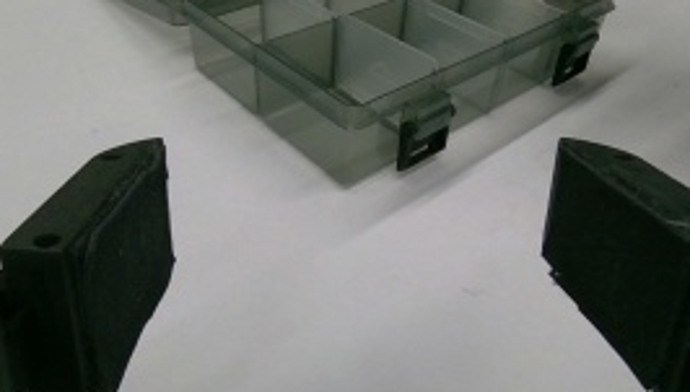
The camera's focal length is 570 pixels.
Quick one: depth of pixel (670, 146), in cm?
27.7 cm or so.
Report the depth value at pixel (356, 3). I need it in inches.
12.6 in, roughly.
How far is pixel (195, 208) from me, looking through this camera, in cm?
Roughly 22.4 cm.
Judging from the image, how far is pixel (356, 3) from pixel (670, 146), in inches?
I'd say 7.0 in.
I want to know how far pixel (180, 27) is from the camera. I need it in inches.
Looks like 13.2 in.
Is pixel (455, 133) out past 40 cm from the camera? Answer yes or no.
No.
